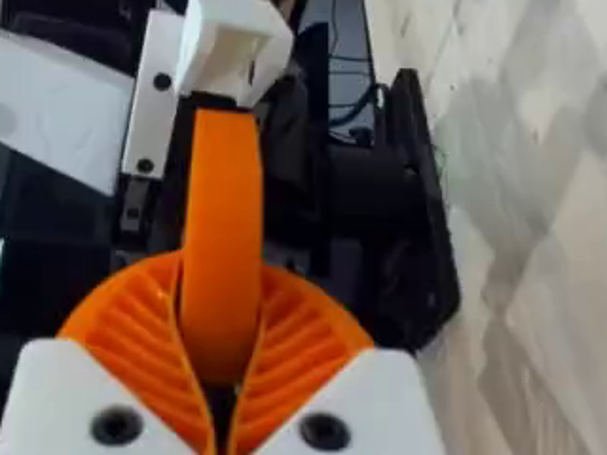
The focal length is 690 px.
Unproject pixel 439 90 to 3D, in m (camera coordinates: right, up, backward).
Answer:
(0.089, 0.093, -0.486)

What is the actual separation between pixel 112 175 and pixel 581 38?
0.734 feet

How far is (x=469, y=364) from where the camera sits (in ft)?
1.323

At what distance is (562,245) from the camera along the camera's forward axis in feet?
1.083

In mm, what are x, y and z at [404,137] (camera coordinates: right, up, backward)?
(69, 63, -502)

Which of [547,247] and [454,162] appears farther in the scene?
[454,162]

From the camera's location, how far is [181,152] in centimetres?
30.2

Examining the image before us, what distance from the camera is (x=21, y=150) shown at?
1.110 ft

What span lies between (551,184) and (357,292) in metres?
0.234

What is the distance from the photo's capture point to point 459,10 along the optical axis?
1.526 ft

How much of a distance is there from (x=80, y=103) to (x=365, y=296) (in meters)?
0.287

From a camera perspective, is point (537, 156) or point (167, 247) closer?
point (167, 247)

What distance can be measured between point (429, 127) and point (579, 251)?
194 mm

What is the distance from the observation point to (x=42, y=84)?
327 mm

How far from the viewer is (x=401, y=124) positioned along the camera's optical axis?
20.22 inches

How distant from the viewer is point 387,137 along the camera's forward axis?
53.0cm

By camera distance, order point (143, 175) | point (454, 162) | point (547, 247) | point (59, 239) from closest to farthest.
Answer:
1. point (143, 175)
2. point (547, 247)
3. point (454, 162)
4. point (59, 239)

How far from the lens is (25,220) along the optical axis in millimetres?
3360

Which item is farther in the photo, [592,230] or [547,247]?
[547,247]

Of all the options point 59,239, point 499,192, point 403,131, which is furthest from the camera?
point 59,239

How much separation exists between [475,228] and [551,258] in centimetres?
7.7

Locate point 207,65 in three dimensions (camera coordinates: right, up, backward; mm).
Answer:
(-37, 63, -266)

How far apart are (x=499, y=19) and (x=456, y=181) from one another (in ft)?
0.315
